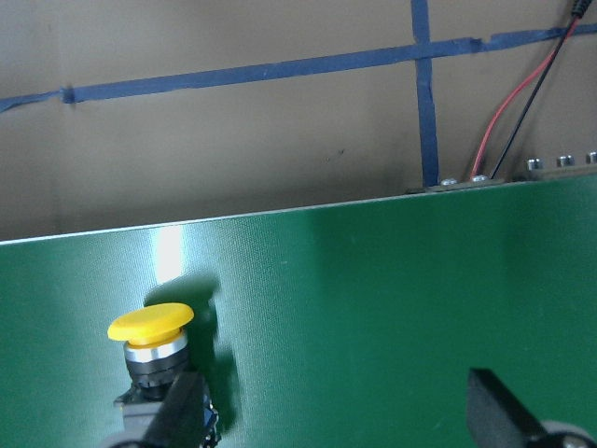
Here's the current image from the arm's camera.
How far off is the yellow button from whoever took this picture, in millimetres? No need to be exact. Reply in plain English.
Close to 209 millimetres.

What's the depth to point (500, 328), in millimetres? No need to be exact. Reply in plain English.
That's 209 millimetres.

Work out how far point (16, 169) is from the camera's viewpoint. Measure in millimetres. No need to be exact. Reply in plain English.
The camera is 302 millimetres from point (16, 169).

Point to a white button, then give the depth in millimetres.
I can't answer that: there isn't a white button in the photo.

